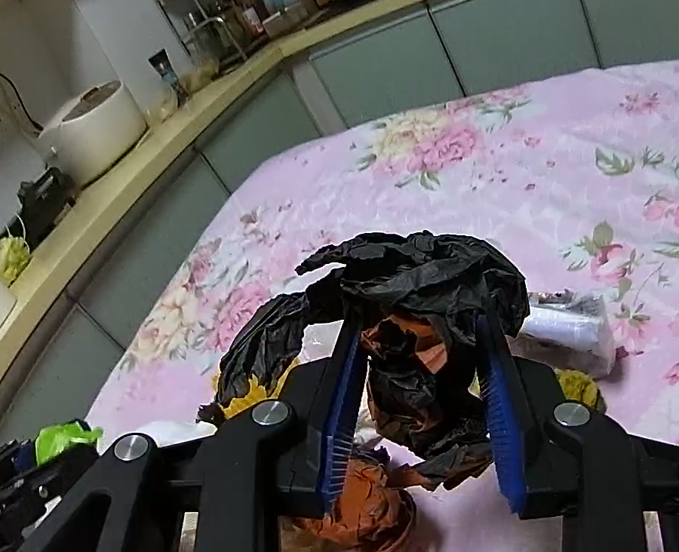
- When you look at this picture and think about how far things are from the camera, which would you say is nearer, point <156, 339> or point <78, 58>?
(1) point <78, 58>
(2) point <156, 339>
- 2
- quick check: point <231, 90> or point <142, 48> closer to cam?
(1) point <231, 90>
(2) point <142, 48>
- 1
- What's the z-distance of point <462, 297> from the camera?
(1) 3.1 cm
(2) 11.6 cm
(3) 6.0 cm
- 2
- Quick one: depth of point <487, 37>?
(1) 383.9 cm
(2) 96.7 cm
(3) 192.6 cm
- 2
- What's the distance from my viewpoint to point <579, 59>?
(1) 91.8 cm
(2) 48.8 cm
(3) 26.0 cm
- 1
